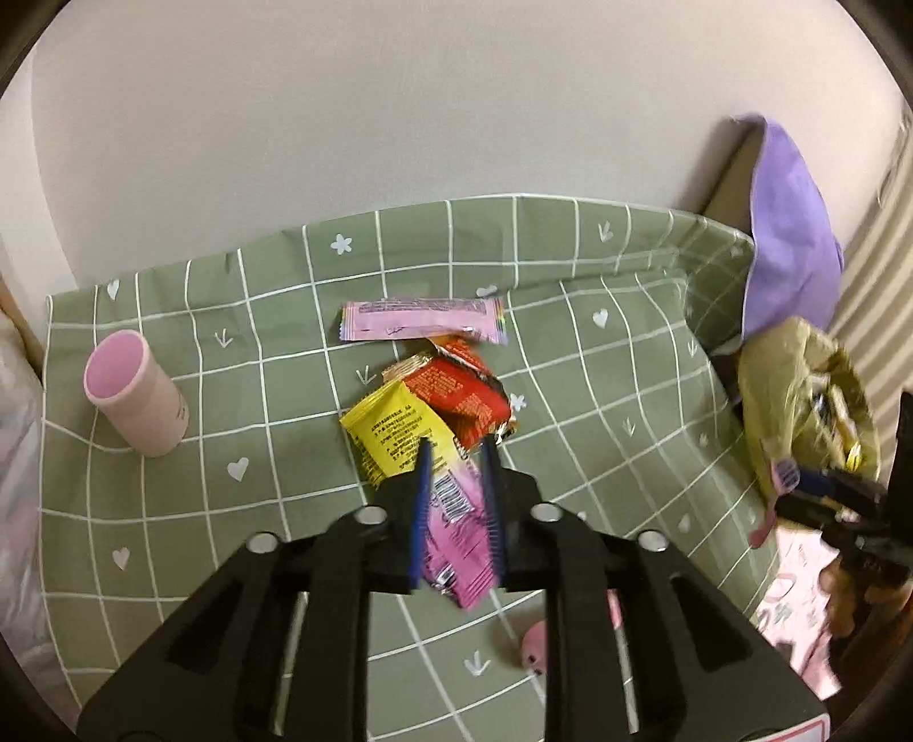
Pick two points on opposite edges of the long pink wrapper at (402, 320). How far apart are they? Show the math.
Actual size ~ 11.5 cm
Edge pixels: (340, 320), (501, 320)
Apparent size = 501 - 340 = 161 px
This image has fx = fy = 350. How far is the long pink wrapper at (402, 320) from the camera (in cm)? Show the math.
Distance = focal length * actual size / apparent size = 350 * 11.5 / 161 = 25.0 cm
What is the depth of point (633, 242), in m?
0.25
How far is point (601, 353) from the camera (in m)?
0.27
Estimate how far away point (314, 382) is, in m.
0.22
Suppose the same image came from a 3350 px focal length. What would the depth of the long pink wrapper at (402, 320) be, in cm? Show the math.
Distance = focal length * actual size / apparent size = 3350 * 11.5 / 161 = 239.3 cm
